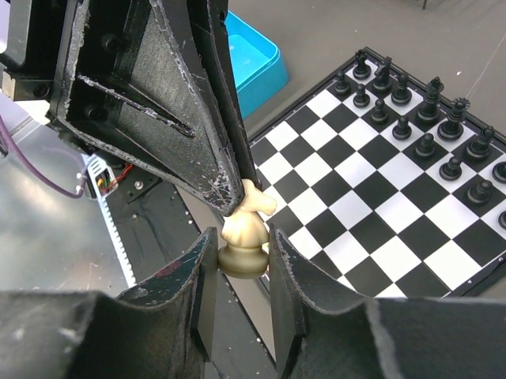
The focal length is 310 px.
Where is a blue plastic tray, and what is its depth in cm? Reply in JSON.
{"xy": [261, 74], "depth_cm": 44.9}
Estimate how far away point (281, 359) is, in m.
0.099
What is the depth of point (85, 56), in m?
0.113
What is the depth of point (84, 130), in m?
0.127
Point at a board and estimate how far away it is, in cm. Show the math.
Position in the image: (368, 209)
Opposite edges: (286, 111), (499, 266)
Apparent size = √((499 − 286)² + (266 − 111)²) = 263 px
Real size ≈ 30.3 cm
Distance = focal length × real size ÷ apparent size = 310 × 30.3 ÷ 263 = 35.7 cm
